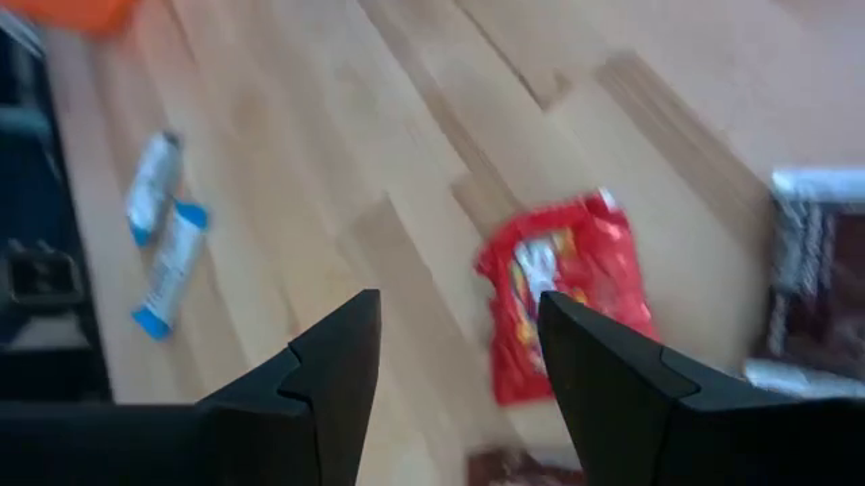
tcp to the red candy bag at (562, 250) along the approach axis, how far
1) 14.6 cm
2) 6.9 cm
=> 2
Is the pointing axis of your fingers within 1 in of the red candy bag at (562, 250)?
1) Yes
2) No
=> 2
